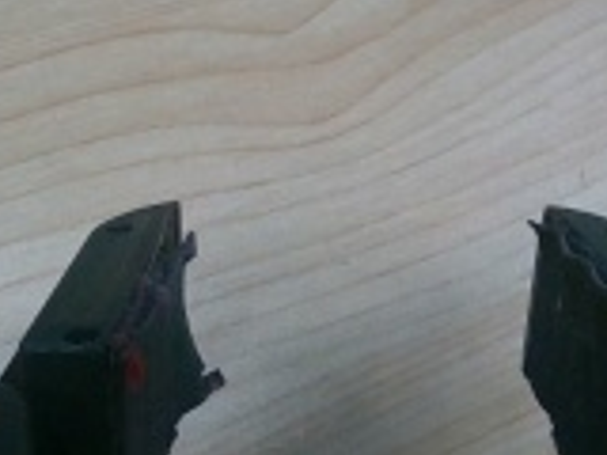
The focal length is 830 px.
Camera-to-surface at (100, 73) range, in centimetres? approximately 16.6 cm
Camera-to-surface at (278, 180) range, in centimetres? approximately 15.3 cm
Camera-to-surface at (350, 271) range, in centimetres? approximately 14.3 cm
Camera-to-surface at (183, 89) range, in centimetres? approximately 16.5 cm
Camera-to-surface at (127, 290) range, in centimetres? approximately 8.2 cm
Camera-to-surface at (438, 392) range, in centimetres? approximately 13.1 cm
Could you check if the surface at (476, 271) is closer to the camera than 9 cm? no
